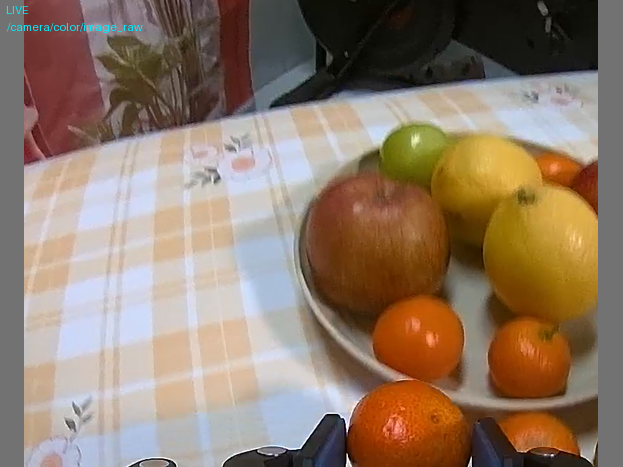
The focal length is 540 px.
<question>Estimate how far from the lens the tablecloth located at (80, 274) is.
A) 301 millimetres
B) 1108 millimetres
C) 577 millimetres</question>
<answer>A</answer>
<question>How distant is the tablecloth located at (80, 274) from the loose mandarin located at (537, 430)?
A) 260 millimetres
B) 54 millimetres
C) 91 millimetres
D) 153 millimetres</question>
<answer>A</answer>
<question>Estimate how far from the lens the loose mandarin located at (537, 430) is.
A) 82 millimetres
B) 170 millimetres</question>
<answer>B</answer>
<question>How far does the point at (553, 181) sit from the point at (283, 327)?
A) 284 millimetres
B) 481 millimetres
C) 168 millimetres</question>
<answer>C</answer>
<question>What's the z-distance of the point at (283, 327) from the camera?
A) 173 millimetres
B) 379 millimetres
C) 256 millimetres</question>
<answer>C</answer>
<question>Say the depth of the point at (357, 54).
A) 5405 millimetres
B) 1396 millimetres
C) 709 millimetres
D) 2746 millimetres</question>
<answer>B</answer>
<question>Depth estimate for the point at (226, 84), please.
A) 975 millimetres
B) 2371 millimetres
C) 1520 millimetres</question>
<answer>A</answer>
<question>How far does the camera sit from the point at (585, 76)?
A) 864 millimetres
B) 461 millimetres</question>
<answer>B</answer>
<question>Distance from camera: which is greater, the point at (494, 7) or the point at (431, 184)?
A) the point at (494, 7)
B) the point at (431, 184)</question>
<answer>A</answer>
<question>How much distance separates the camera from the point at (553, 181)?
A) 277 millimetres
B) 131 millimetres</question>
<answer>A</answer>
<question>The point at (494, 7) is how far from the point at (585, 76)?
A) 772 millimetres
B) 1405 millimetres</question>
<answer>A</answer>
